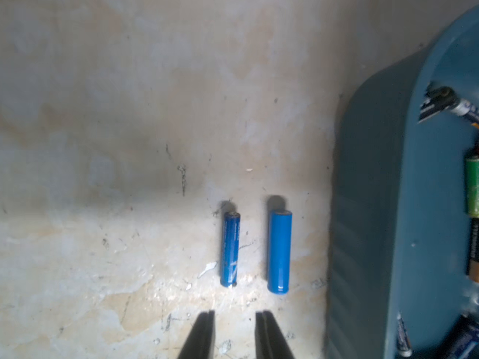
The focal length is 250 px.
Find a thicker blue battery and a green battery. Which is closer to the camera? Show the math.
Thicker blue battery: at (278, 249), depth ≈ 15.0 cm
Green battery: at (476, 187), depth ≈ 17.9 cm
Depths: 15.0 < 17.9
Answer: thicker blue battery
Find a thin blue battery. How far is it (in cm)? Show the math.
Pixel: (231, 247)
Edge pixels: (227, 287), (232, 211)
Size in the image = √((232 - 227)² + (287 - 211)²) = 76 px
Actual size ≈ 4.3 cm
Distance from the camera = focal length · actual size / size in the image = 250 · 4.3 / 76 = 14.1 cm
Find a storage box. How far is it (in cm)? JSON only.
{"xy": [374, 190], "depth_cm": 11.8}
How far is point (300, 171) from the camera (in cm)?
15.9
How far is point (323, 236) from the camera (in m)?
0.169
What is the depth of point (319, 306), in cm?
17.5
